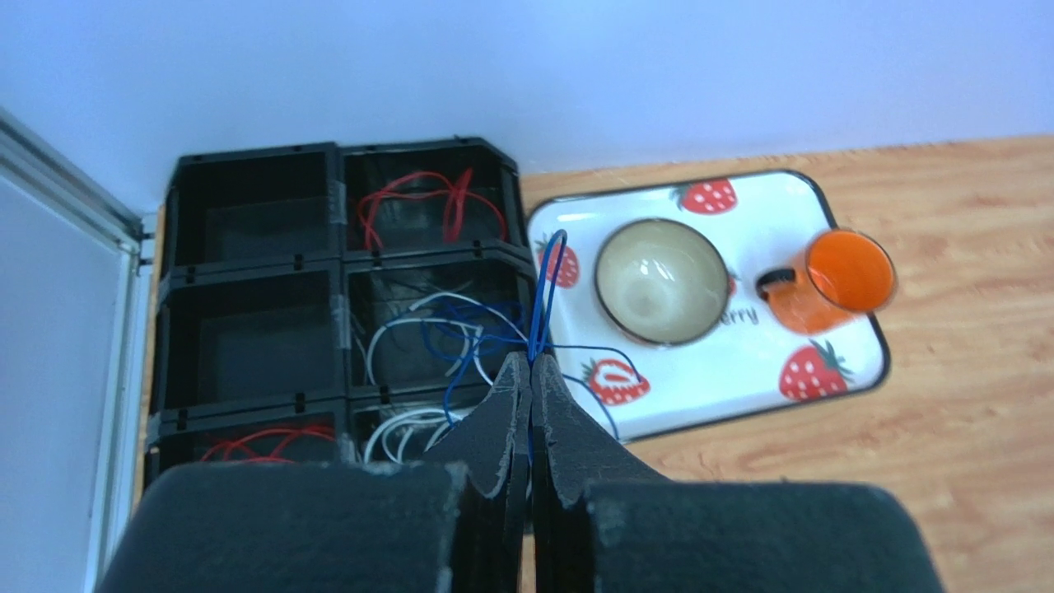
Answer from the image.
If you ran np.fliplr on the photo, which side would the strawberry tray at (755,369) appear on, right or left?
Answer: left
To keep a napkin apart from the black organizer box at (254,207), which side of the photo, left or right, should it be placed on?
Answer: right
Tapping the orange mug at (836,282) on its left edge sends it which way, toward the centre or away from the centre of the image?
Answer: away from the centre
